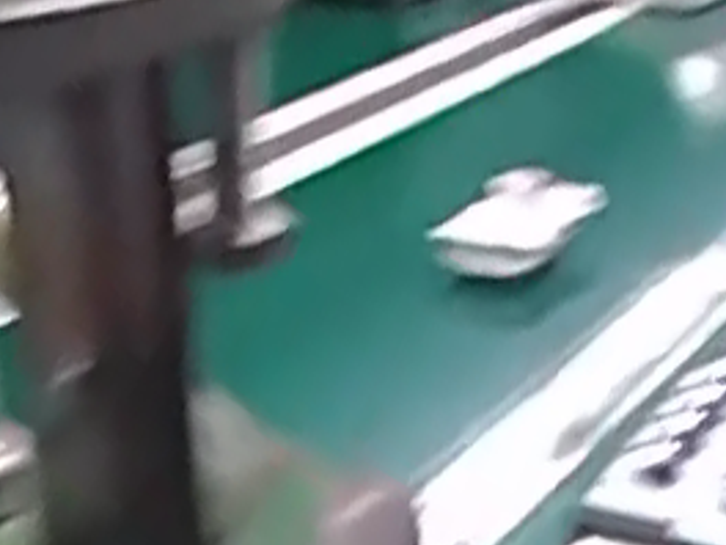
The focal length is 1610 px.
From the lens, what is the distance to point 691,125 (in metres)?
1.883

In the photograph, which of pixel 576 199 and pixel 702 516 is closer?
pixel 702 516

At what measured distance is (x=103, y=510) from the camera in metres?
0.195

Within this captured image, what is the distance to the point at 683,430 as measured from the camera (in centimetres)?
73.9

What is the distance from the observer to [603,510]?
27.64 inches

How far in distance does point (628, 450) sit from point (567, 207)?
26.5 cm

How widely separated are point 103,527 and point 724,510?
0.530 m

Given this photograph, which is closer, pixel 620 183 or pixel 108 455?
pixel 108 455

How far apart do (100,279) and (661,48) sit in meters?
1.569

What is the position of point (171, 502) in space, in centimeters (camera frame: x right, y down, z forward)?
(-2.3, 2.8, 19.5)

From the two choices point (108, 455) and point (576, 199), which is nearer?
point (108, 455)

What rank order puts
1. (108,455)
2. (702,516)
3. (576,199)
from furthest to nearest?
1. (576,199)
2. (702,516)
3. (108,455)

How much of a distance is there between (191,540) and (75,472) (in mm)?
17

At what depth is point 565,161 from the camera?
1.953 meters

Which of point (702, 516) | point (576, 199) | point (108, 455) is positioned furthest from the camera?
point (576, 199)

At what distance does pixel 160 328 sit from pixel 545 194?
79.8 centimetres

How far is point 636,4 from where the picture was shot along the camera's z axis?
1.636 metres

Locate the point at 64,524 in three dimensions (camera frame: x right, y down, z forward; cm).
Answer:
(-3.6, 3.0, 19.5)

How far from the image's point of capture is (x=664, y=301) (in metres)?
1.431

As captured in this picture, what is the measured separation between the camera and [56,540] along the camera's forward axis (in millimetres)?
195

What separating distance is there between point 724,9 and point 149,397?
59.94 inches

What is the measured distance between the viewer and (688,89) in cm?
182.5

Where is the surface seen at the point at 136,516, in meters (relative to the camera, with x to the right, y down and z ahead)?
(-0.027, 0.029, 0.195)
